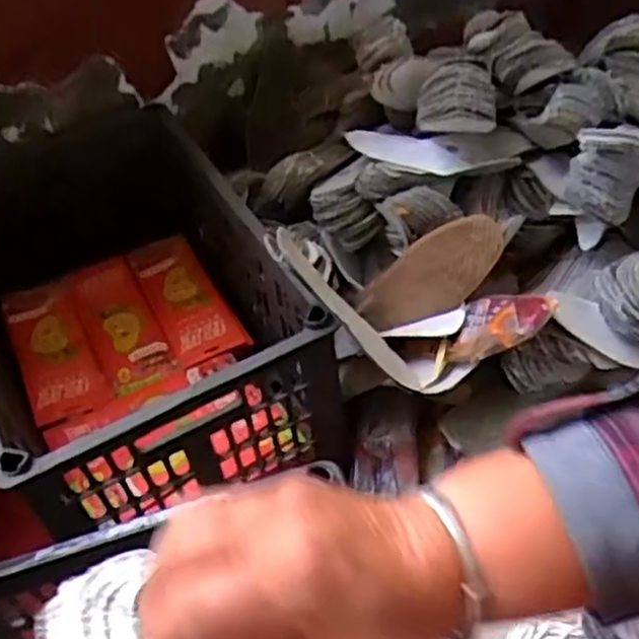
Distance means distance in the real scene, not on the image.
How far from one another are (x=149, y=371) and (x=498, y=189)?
1.626ft

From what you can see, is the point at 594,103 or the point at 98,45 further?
the point at 98,45

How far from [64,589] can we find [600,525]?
0.23 m

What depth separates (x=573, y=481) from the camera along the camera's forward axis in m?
0.29

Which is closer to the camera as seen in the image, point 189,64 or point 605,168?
point 605,168

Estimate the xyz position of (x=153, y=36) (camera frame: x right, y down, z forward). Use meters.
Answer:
(-0.234, -0.398, 1.096)

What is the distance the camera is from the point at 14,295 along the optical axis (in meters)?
1.07

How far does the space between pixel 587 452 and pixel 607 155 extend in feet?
1.68

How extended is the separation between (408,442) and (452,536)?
1.800 feet

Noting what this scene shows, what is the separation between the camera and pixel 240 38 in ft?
3.94

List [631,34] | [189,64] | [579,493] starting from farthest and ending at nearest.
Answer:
1. [189,64]
2. [631,34]
3. [579,493]

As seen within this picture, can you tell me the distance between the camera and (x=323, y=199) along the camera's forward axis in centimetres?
89.3

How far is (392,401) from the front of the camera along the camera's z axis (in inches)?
32.96

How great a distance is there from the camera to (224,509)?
0.894ft

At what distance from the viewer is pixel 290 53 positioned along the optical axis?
124.7 cm

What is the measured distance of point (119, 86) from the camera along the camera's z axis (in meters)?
1.10

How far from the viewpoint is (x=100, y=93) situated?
3.482ft

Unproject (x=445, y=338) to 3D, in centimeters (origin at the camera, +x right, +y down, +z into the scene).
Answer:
(13.5, 2.1, 79.9)

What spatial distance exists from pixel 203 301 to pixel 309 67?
0.46 meters

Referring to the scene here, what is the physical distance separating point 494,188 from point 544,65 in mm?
148

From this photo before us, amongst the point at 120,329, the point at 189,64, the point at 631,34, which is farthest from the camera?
the point at 189,64

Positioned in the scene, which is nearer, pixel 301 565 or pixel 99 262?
pixel 301 565

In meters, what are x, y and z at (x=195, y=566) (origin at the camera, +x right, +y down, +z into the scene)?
(-0.043, 0.086, 0.255)
